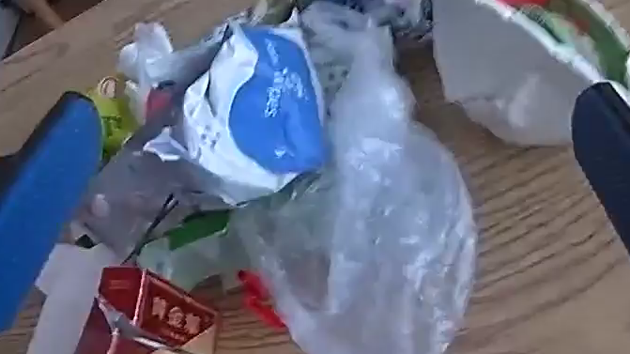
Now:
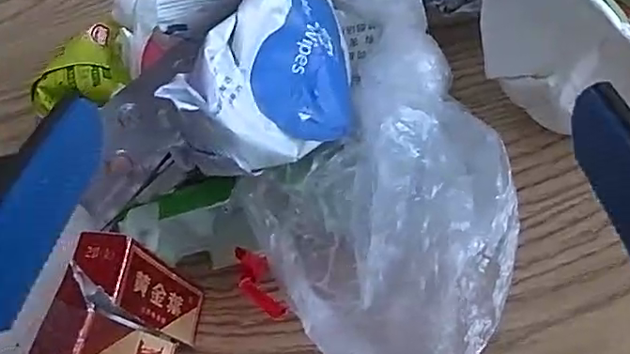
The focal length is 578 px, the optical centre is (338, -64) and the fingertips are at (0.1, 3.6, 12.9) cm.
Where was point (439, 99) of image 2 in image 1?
[404, 125]
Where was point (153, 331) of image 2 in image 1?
[174, 349]
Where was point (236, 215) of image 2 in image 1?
[235, 241]
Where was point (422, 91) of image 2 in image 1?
[385, 120]
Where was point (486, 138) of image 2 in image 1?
[441, 159]
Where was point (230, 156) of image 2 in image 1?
[216, 193]
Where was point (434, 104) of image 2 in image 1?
[397, 131]
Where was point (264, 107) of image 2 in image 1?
[244, 147]
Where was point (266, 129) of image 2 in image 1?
[247, 166]
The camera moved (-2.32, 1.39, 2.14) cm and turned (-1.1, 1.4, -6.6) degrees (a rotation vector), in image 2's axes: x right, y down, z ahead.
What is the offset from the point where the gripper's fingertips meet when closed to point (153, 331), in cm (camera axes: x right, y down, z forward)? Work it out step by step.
Same point in image 1: (174, 349)
Lens distortion: too large to triangulate
Depth ≈ 15.8 cm
Right of the camera ≈ -6.4 cm
Down from the camera ≈ 13.7 cm
From the fingertips = (right, down, depth) - fingertips = (-6.4, 13.7, 15.8) - (0.1, 3.6, 12.9) = (-6.5, 10.1, 2.9) cm
Between the fingers? no
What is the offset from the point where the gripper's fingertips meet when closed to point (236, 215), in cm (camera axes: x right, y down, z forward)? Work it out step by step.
Same point in image 1: (235, 241)
Lens distortion: too large to triangulate
Depth ≈ 17.2 cm
Right of the camera ≈ -3.4 cm
Down from the camera ≈ 9.2 cm
From the fingertips = (right, down, depth) - fingertips = (-3.4, 9.2, 17.2) - (0.1, 3.6, 12.9) = (-3.5, 5.6, 4.3) cm
Between the fingers? no
